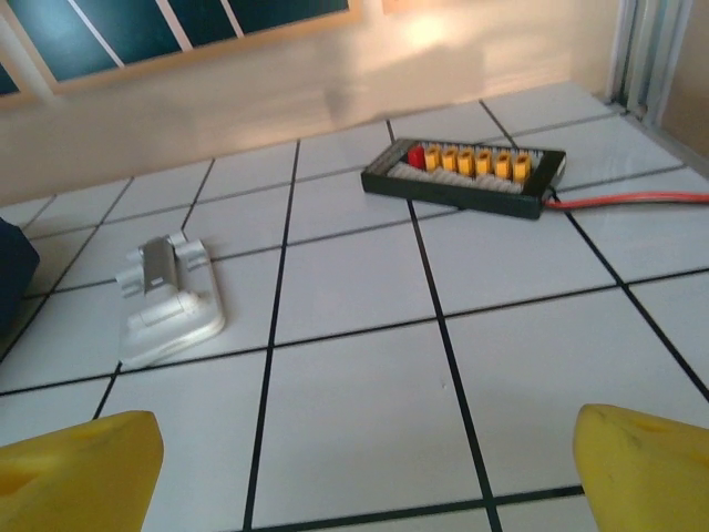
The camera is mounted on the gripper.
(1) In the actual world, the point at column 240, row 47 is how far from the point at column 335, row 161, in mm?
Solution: 147 mm
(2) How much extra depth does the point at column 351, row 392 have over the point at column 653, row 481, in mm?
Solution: 153 mm
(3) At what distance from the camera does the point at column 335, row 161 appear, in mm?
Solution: 425 mm
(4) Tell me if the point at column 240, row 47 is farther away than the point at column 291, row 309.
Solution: yes
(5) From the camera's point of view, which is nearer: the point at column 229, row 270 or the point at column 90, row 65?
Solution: the point at column 229, row 270
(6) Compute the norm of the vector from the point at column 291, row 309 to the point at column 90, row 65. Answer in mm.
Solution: 360 mm
